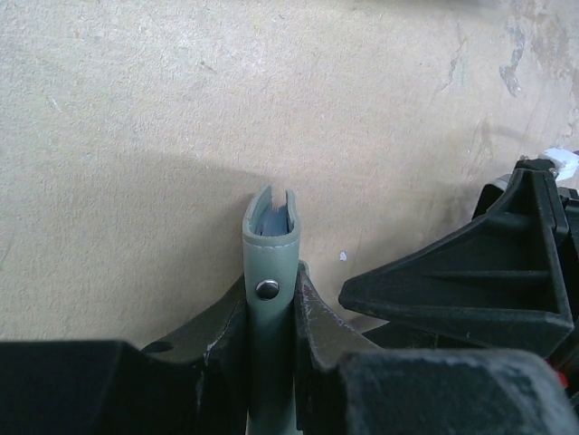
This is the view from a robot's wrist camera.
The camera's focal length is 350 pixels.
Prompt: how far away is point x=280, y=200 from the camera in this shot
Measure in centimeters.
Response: I'd say 18.3 centimeters.

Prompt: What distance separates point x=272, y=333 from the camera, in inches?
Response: The camera is 4.2 inches from point x=272, y=333.

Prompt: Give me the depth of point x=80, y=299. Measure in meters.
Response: It's about 0.136 meters away.

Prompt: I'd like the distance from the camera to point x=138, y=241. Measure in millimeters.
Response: 146 millimeters or so.

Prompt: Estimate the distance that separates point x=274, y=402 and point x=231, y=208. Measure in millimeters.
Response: Just about 88 millimeters.

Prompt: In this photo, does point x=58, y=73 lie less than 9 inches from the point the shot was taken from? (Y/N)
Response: Y

